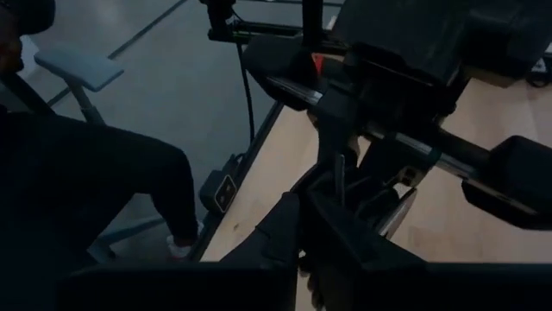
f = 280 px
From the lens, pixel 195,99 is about 1.674 metres away.
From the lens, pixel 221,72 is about 1.818 metres away.
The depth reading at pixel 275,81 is 0.167 metres.
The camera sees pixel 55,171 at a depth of 0.608 metres.
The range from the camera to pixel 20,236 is 0.556 metres.
